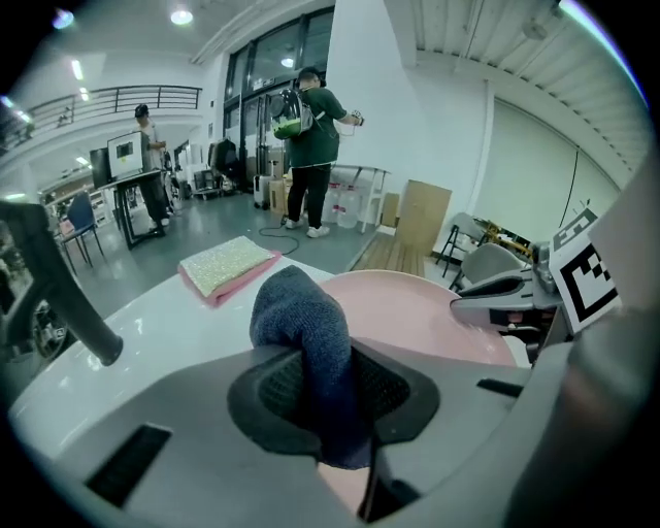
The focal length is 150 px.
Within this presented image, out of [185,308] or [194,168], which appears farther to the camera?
[194,168]

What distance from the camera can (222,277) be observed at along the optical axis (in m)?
0.192

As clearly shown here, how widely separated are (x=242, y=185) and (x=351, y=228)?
11.547 feet

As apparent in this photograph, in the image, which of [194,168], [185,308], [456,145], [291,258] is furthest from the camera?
[194,168]

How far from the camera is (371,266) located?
4.623 feet

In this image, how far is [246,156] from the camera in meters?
3.289

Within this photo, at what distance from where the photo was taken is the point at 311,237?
160.1 cm

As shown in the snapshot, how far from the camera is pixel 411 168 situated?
183.2 cm

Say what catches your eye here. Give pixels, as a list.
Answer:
- dark blue cloth (300,321)

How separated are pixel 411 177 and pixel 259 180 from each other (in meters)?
2.253

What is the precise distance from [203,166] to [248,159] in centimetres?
186.9

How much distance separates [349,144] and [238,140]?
3.174 meters

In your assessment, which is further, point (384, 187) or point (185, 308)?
point (384, 187)

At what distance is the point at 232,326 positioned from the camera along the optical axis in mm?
170

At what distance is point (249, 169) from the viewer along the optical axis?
11.255 ft

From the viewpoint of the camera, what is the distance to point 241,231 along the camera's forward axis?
5.232 ft

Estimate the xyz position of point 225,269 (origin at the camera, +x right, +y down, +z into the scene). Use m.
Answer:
(-0.150, 0.012, 0.205)

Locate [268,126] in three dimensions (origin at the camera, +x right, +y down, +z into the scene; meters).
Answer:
(-1.326, -3.022, 2.720)
